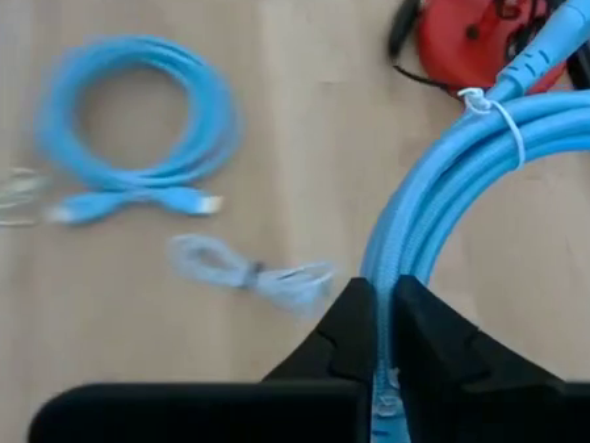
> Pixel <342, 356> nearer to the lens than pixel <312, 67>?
yes
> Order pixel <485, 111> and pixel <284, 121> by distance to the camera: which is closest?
pixel <485, 111>
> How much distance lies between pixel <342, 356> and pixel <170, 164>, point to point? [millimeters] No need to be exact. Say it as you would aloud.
three hundred millimetres
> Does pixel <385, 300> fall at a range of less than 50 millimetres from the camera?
no
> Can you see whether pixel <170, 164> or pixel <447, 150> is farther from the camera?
pixel <170, 164>
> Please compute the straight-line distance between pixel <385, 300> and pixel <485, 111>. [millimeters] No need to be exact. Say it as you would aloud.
fifty-five millimetres
